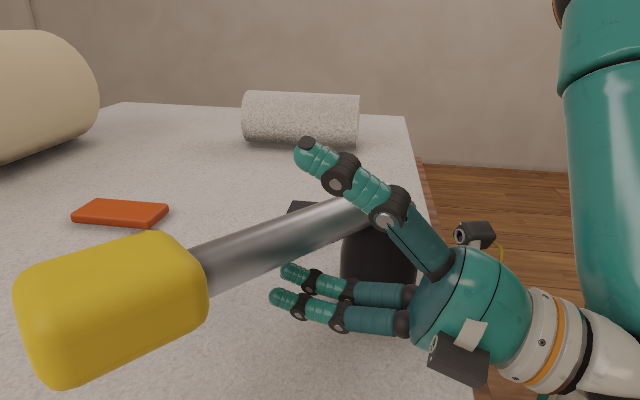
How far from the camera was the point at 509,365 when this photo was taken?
0.23 meters

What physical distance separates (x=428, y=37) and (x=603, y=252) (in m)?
2.83

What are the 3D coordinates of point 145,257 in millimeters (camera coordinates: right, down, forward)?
(-99, 32, 221)

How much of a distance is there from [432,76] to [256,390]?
9.436 ft

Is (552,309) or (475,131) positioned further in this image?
(475,131)

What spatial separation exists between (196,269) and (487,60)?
299.9 centimetres

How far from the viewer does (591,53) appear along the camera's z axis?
0.26 m

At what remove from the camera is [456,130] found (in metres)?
2.98

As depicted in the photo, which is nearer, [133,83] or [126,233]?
[126,233]

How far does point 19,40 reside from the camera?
73.8 cm

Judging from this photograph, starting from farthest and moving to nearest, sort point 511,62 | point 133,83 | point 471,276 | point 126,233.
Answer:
point 133,83 → point 511,62 → point 126,233 → point 471,276

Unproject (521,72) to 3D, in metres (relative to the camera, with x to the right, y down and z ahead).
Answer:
(1.416, -0.896, 2.753)

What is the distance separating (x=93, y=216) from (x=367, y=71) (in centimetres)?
262.8

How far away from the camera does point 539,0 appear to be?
8.413 ft

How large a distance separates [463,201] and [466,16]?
1273mm

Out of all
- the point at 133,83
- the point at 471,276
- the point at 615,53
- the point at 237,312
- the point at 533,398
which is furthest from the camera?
the point at 133,83

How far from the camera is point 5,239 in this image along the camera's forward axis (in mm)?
512

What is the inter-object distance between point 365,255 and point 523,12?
9.520ft

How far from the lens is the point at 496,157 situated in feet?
9.91

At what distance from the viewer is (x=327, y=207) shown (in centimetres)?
31.6

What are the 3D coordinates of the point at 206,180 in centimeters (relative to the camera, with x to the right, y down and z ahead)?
(-20.7, -3.6, 71.4)

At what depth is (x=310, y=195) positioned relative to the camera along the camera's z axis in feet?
2.17

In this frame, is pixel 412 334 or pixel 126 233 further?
pixel 126 233
